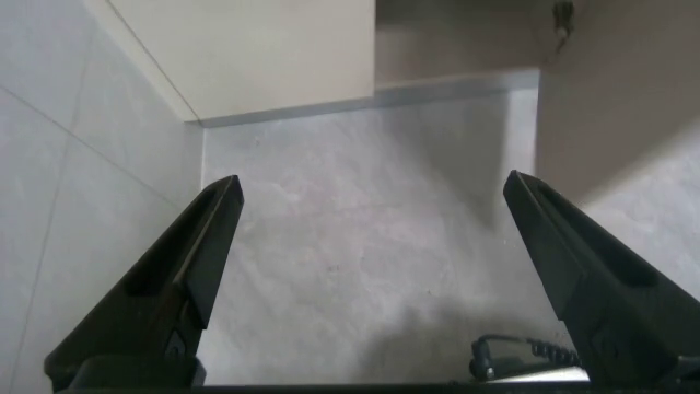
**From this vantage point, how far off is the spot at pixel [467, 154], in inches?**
33.6 in

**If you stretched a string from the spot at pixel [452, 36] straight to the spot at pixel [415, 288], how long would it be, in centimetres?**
57.1 cm

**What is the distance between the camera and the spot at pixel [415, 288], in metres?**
0.751 m

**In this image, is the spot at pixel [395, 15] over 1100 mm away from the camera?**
No

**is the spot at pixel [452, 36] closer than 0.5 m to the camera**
No

